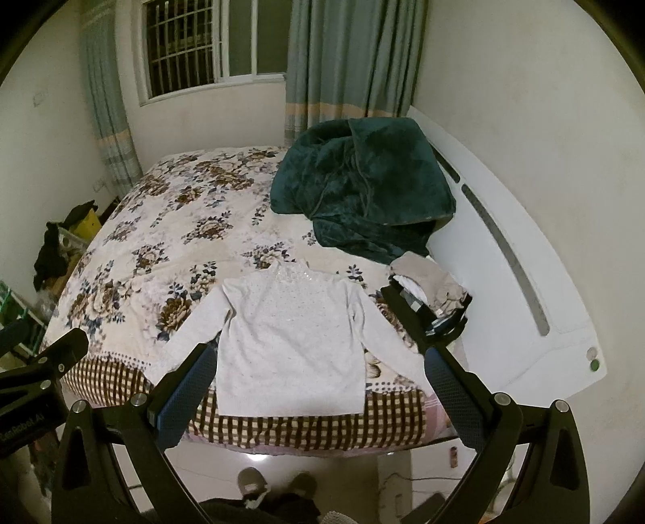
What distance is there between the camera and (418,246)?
3.375 ft

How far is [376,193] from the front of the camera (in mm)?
1047

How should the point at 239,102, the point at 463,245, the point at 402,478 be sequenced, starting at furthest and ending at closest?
the point at 239,102 → the point at 463,245 → the point at 402,478

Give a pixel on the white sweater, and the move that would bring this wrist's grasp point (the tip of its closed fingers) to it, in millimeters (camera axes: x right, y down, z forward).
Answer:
(288, 343), offset (-98, 177, 588)

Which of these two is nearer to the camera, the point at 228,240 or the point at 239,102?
the point at 228,240

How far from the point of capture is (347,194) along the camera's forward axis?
1.117 m

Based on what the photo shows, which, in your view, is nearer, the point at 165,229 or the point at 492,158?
the point at 492,158

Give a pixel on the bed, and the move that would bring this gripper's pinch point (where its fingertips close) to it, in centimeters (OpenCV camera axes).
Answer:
(161, 226), offset (-80.8, -26.4, 93.2)

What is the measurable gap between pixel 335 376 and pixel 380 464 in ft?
1.888

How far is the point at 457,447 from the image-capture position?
1.822ft

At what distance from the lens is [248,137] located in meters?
1.780

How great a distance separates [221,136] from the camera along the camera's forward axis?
1.754m

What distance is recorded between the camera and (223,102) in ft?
5.043

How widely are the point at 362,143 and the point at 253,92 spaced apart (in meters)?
1.098

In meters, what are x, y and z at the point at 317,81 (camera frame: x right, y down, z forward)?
(-0.024, -1.328, 1.374)

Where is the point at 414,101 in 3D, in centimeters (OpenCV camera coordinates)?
(66.6, -121.8, 139.0)

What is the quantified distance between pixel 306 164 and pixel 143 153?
187.5 centimetres

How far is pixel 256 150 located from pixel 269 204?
653 millimetres

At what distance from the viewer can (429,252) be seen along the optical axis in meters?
1.022
